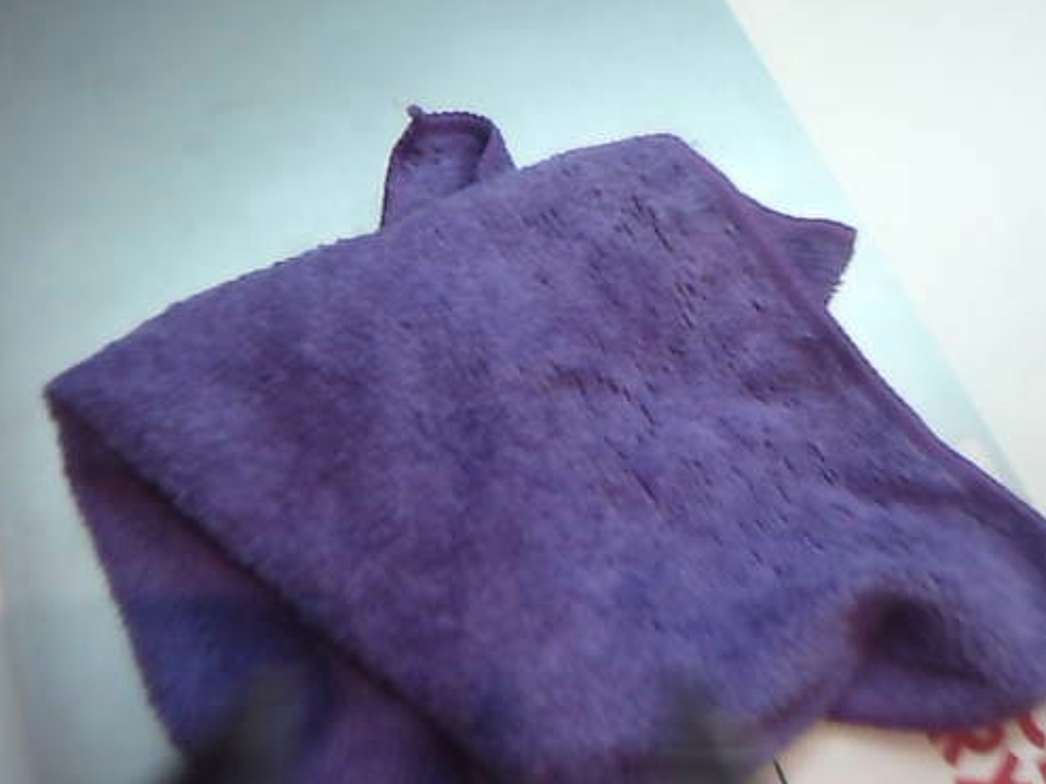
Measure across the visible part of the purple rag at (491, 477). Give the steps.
True span ≈ 17.4 cm
Opposite edges: (114, 591), (869, 365)
Span in pixels = √((869 − 114)² + (591 − 365)²) = 788 px
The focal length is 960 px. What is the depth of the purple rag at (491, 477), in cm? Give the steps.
Distance from the camera = focal length × true span / span in pixels = 960 × 17.4 / 788 = 21.2 cm
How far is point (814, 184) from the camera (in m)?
0.28
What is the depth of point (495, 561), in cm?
18.0
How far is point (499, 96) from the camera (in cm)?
28.3
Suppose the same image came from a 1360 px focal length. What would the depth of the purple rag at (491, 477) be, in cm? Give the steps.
Distance from the camera = focal length × true span / span in pixels = 1360 × 17.4 / 788 = 30.0 cm
